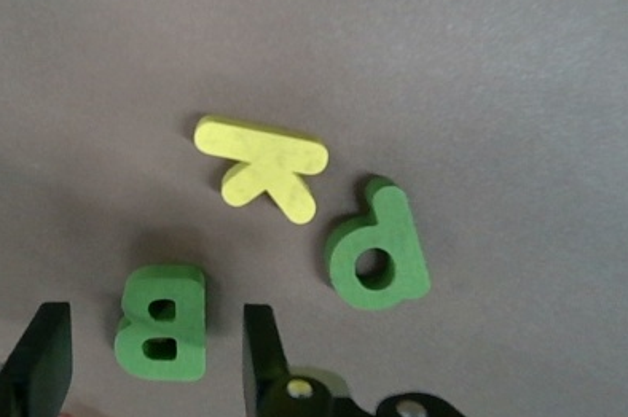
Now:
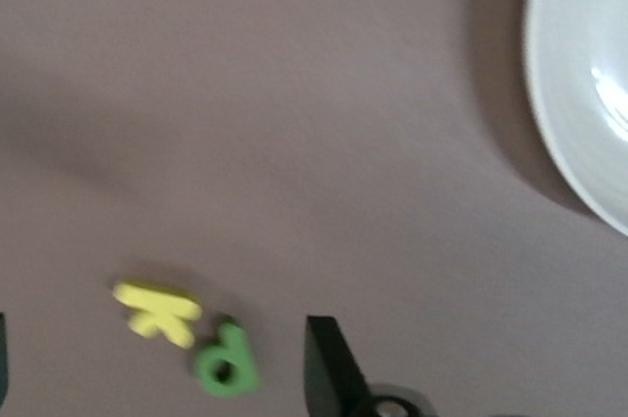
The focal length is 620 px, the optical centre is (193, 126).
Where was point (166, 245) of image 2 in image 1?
[273, 57]
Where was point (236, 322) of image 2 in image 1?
[390, 185]
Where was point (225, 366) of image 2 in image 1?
[374, 259]
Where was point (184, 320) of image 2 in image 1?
[302, 177]
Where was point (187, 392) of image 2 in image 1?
[311, 302]
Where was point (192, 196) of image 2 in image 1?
out of view
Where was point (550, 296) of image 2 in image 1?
out of view
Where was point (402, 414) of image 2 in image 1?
on the gripper
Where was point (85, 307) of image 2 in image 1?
[147, 166]
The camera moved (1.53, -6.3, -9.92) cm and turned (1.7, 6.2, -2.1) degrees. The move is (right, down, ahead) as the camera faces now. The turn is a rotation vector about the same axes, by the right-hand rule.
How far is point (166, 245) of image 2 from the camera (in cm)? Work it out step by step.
Match in image 1: (273, 57)
Lens distortion: small
With the camera's turn undone = (273, 57) rotated by (-1.7, -6.2, 2.1) degrees = (207, 78)
Disparity in y = 78 − 245 = -167 px
Pixels from centre = 78 − 126 = -48 px
Depth = (focal length × move down − pixels from centre × move ahead) ÷ disparity = (620 × (-6.3) − (-48) × (-9.92)) ÷ (-167) = (-3906 − 476.16) ÷ (-167) = -4382.16 ÷ (-167) = 26.2 cm
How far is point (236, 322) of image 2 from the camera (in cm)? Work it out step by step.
Match in image 1: (390, 185)
Lens distortion: small
With the camera's turn undone = (390, 185) rotated by (-1.7, -6.2, 2.1) degrees = (316, 208)
Disparity in y = 208 − 322 = -114 px
Pixels from centre = 208 − 126 = 82 px
Depth = (focal length × move down − pixels from centre × move ahead) ÷ disparity = (620 × (-6.3) − 82 × (-9.92)) ÷ (-114) = (-3906 − (-813.44)) ÷ (-114) = -3092.56 ÷ (-114) = 27.1 cm
